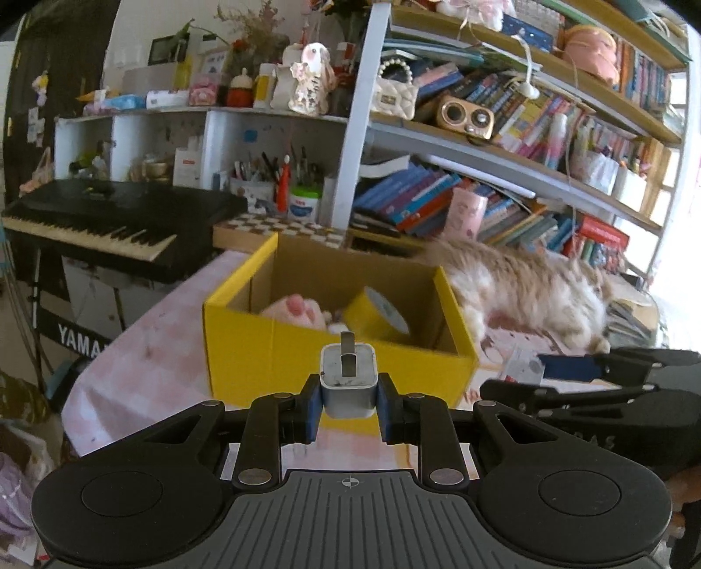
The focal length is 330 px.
More than 20 centimetres between the camera and the white plug adapter @ (x=347, y=385)? Answer: No
Checking: how far is the yellow cardboard box @ (x=307, y=359) from the white plug adapter @ (x=347, y=385)? Roughly is fine. Answer: The distance is about 15 centimetres.
Distance of the pink checked cloth @ (x=145, y=350) relative to the black keyboard @ (x=110, y=223)? Roughly is fine. Answer: Estimated: 49 centimetres.
Find the real distance, not the image one, between point (x=497, y=230) and point (x=255, y=440). Roughly is fine. Answer: Close to 86 centimetres.
Can you tell how far the black keyboard @ (x=110, y=223) is from the camera? Roughly is fine. Answer: 61 centimetres or so.
